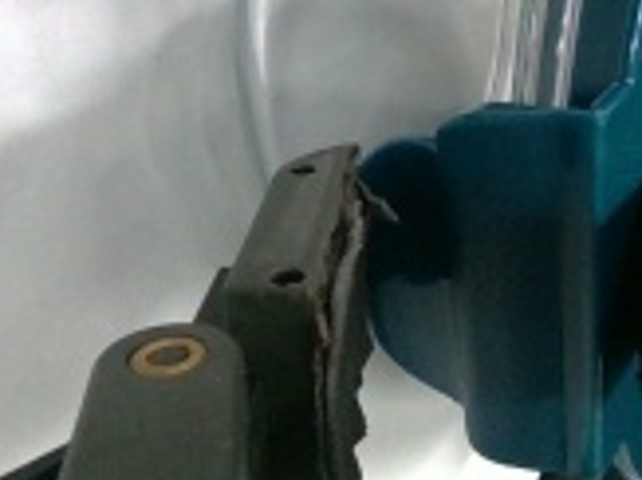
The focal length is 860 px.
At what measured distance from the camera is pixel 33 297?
5.18 inches

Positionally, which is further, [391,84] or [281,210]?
[391,84]

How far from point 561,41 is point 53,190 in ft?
0.27

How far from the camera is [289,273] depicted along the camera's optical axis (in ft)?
0.26

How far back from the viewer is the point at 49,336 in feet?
0.43

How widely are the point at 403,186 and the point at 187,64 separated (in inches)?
2.93

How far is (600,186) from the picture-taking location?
0.282ft

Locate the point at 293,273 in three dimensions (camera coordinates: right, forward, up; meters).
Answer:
(-0.002, 0.078, -0.003)

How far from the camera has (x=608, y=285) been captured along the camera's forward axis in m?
0.09

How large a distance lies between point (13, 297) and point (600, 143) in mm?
88

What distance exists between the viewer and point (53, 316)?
13.3 cm

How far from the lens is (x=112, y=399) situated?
6.6 cm

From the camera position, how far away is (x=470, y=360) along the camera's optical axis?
10.2 cm

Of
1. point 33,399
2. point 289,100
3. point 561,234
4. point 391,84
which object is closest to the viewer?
point 561,234

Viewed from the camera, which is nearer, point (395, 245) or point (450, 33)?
point (395, 245)

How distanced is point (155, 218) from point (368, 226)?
0.190 feet

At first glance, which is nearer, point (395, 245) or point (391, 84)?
point (395, 245)

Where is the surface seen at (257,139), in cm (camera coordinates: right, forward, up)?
(-1.2, 17.1, 2.0)

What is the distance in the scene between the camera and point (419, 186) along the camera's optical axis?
0.10 meters

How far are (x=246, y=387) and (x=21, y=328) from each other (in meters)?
0.07

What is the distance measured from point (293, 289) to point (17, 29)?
0.09 meters

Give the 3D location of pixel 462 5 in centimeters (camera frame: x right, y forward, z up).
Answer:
(3.9, 23.0, 6.5)

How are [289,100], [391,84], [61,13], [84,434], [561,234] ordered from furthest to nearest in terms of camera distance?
1. [391,84]
2. [289,100]
3. [61,13]
4. [561,234]
5. [84,434]
